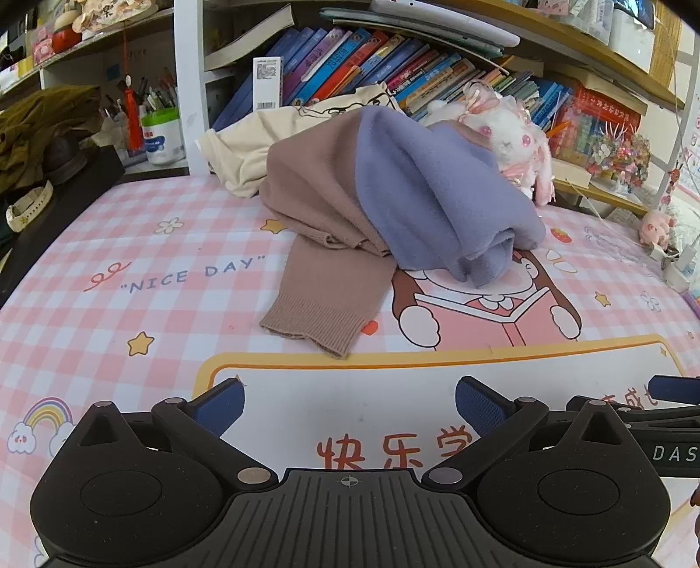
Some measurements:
**Question:** How much distance lies between point <132, 425> and point <391, 334>, point to point? In centimeters, please. Return JSON.
**Answer:** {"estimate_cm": 20.2}

**Question:** If you measured straight from point <157, 361> to point <296, 66> with a ruler, what would you get? In centimeters, please. Return JSON.
**Answer:** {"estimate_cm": 47.4}

**Question:** Camera distance of point <296, 66>? In centimeters, please. Return JSON.
**Answer:** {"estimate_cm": 42.0}

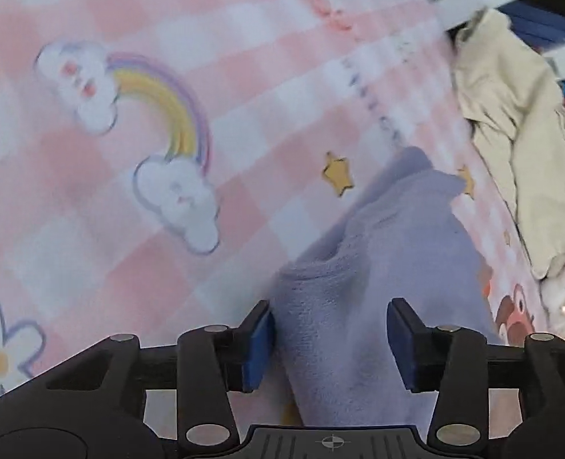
**Question:** How much distance lies between point <195, 119> and point <512, 74>, point to point? In centimeters, please. Return JSON.
**Answer:** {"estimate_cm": 39.3}

**Question:** If you measured straight from point <80, 110> to point <476, 164> with a ruler, what would you get? In centimeters, please. Return JSON.
**Answer:** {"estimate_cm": 38.0}

**Question:** Camera distance of point <464, 434>? In centimeters, please. Return JSON.
**Answer:** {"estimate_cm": 5.9}

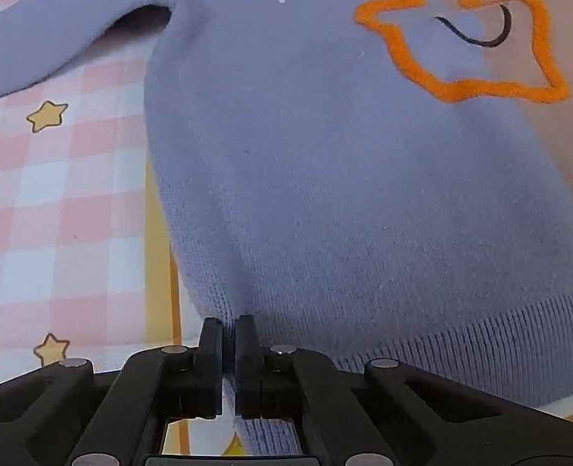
**Question:** How much distance lies between point <89, 271> and point <461, 104>, point to point? In centimeters, please. Return JSON.
**Answer:** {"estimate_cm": 19.8}

**Question:** If you measured straight from point <556, 297> to point <454, 278> with a ruler, what would you get? In centimeters, please. Return JSON.
**Answer:** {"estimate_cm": 4.8}

**Question:** Camera distance of point <89, 271>? In centimeters, please. Return JSON.
**Answer:** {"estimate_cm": 18.4}

